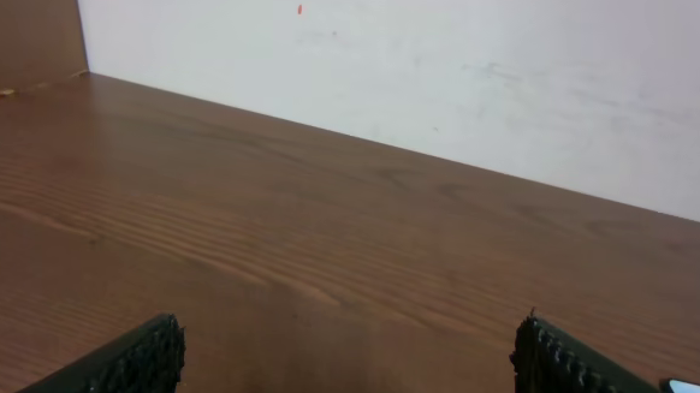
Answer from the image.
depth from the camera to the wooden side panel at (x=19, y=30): 54.3 centimetres
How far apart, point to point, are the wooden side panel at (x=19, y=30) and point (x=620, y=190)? 90.3 centimetres
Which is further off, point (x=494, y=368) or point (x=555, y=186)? point (x=555, y=186)
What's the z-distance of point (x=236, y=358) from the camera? 26.8 centimetres
